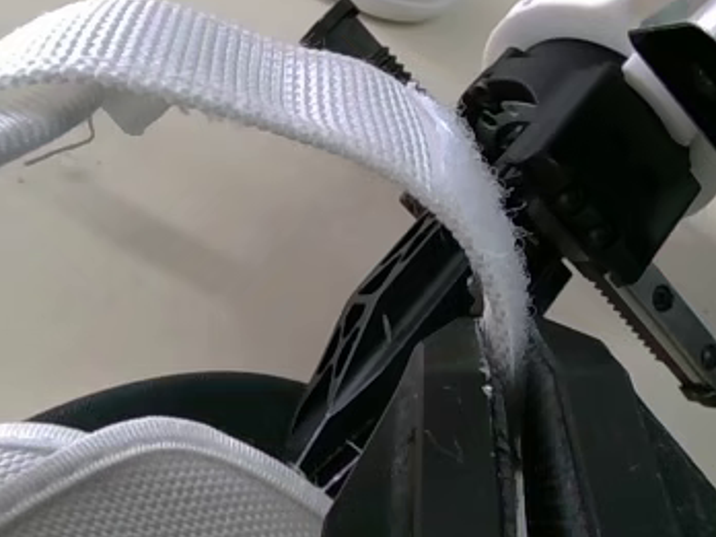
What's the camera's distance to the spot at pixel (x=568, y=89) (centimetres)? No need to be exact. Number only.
16
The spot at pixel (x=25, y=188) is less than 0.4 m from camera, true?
yes
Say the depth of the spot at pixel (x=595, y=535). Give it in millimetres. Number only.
59
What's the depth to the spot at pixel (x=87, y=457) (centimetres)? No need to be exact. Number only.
12
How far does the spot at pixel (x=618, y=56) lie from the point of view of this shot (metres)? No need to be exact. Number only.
0.16
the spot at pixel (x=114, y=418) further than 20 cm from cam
no
